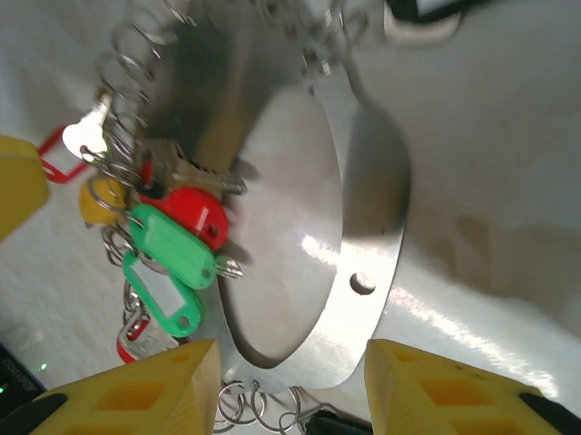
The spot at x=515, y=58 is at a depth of 3.4 inches.
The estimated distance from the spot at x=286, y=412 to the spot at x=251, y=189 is 4.1 inches.
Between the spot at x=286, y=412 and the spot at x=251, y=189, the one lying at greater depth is the spot at x=286, y=412.
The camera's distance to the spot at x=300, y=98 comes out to 4.6 inches.
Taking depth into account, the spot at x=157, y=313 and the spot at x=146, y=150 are 2.9 inches apart.
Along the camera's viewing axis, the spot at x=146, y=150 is 5.8 inches out.
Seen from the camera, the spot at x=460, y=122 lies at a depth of 3.8 inches.
